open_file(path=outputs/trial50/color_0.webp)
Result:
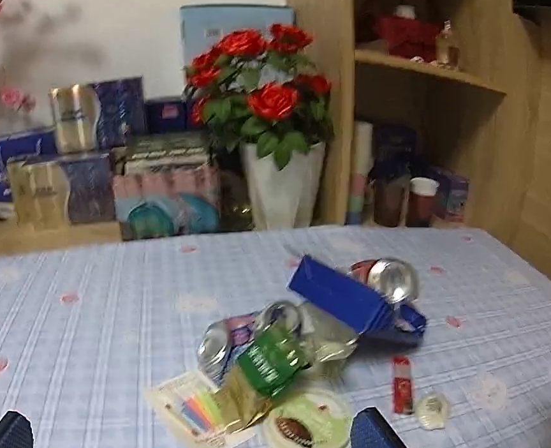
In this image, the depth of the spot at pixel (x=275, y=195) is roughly 776 millimetres.
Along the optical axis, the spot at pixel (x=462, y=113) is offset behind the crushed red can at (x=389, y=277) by 479 millimetres.
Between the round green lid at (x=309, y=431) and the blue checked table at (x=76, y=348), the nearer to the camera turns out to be the round green lid.
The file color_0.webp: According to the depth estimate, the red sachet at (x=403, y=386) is 387 millimetres from the camera.
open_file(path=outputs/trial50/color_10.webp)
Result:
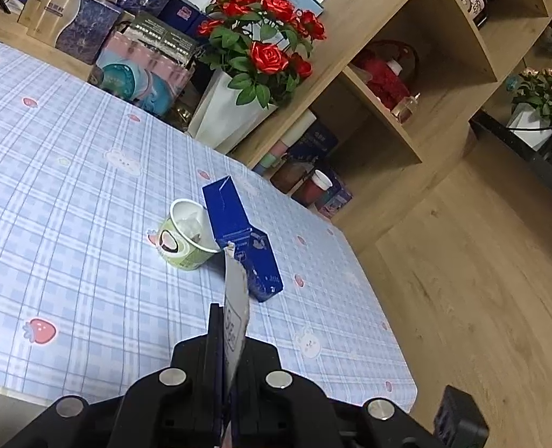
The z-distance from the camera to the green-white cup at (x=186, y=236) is 370 millimetres.
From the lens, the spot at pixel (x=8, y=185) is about 277 millimetres away.
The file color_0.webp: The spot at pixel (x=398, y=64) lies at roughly 694 millimetres from the camera.
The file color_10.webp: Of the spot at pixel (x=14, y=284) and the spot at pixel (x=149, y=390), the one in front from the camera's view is the spot at pixel (x=149, y=390).
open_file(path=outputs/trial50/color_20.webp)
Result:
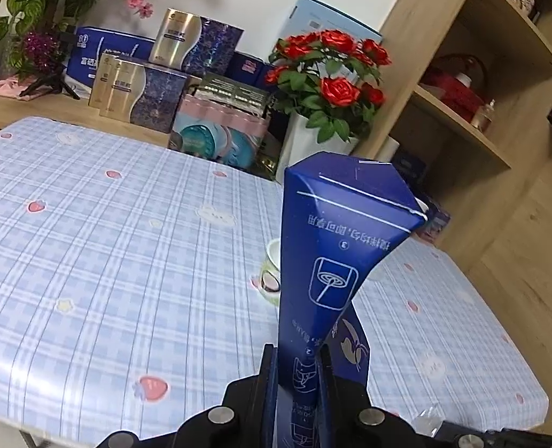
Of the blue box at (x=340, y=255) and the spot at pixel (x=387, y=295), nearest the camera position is the blue box at (x=340, y=255).
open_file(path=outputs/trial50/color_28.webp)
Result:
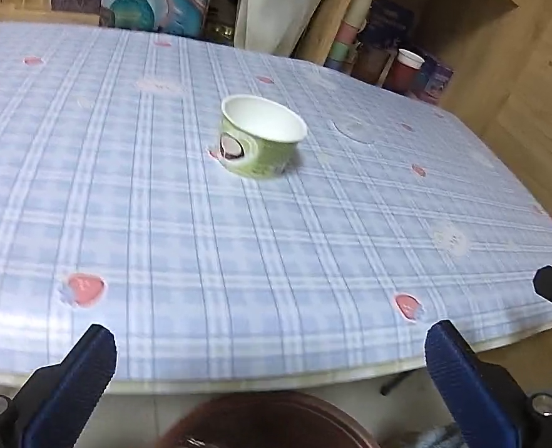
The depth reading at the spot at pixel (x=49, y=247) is 234 millimetres.
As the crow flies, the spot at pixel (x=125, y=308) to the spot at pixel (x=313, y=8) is 686 millimetres.
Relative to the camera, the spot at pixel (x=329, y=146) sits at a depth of 480 millimetres.
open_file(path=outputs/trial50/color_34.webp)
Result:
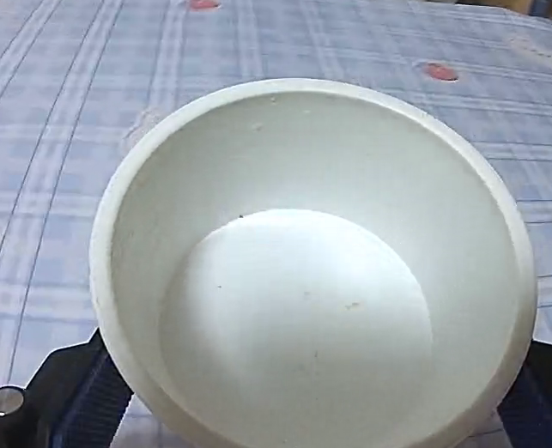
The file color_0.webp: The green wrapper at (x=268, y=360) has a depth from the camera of 332 millimetres.
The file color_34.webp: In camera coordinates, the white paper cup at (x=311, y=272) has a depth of 133 millimetres.
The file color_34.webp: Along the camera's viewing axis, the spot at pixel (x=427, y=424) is 87 millimetres out.
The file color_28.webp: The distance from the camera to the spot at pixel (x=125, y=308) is 226 millimetres.
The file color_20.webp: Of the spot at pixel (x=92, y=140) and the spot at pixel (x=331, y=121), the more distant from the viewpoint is the spot at pixel (x=331, y=121).
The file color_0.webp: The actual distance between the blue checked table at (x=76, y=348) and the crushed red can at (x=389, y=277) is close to 391 millimetres.
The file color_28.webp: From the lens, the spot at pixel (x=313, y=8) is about 683 millimetres away.
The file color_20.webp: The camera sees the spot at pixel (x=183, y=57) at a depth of 767 millimetres.
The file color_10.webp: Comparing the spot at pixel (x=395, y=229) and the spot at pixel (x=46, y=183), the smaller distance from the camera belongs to the spot at pixel (x=46, y=183).
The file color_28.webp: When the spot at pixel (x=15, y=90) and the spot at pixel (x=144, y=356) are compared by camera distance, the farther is the spot at pixel (x=15, y=90).
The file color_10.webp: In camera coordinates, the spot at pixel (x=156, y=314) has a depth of 328 millimetres.
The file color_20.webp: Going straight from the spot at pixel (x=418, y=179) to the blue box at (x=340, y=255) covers 1178 millimetres.
